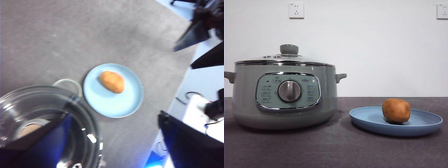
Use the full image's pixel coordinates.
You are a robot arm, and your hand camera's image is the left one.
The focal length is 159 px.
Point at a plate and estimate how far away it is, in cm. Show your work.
Pixel: (112, 101)
Endpoints: (83, 90), (143, 90)
Apparent span = 143 − 83 = 60 px
Physical span ≈ 20.1 cm
Distance = focal length × physical span ÷ apparent span = 159 × 20.1 ÷ 60 = 53.3 cm
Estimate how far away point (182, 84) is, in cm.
63.5
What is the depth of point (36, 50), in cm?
55.1
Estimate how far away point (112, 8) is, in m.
0.745
